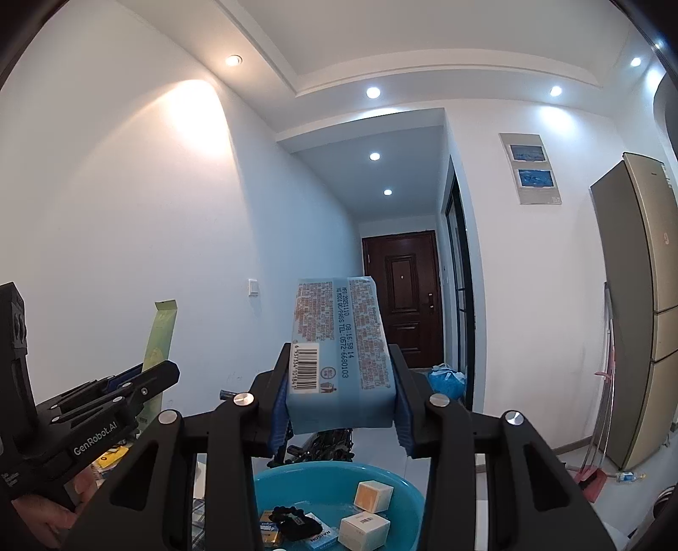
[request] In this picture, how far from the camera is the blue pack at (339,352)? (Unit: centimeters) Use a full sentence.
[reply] The blue pack at (339,352) has a depth from the camera of 10.0cm.
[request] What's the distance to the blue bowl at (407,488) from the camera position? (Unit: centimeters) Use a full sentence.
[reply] The distance between the lens and the blue bowl at (407,488) is 33.4cm.
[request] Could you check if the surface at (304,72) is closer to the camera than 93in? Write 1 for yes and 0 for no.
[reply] 1
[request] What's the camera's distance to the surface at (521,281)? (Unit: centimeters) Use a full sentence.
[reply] The distance from the camera to the surface at (521,281) is 117.8cm.
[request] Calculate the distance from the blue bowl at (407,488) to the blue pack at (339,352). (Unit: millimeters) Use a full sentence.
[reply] The vector from the blue bowl at (407,488) to the blue pack at (339,352) has a length of 418mm.
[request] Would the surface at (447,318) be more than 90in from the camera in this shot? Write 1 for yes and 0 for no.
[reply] 1
